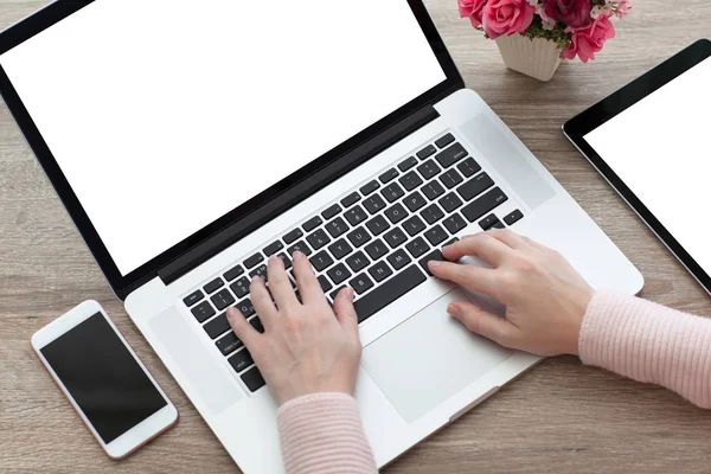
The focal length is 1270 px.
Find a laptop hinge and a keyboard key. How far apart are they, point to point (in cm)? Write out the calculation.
Laptop hinge: at (295, 196), depth: about 112.2 cm
Keyboard key: at (389, 293), depth: about 108.3 cm
Offset in the image plane: about 11.8 cm
Depth offset = 112.2 - 108.3 = 3.9 cm
Straight-line distance = sqrt(offset in the image plane^2 + depth offset^2) = sqrt(11.8^2 + 3.9^2) = 12.4 cm
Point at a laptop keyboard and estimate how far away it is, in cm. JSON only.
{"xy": [365, 242], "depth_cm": 109.7}
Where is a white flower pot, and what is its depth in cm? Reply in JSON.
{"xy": [530, 56], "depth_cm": 115.8}
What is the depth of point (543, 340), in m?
1.047
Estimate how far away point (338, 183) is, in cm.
112.9
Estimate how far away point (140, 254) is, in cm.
108.2
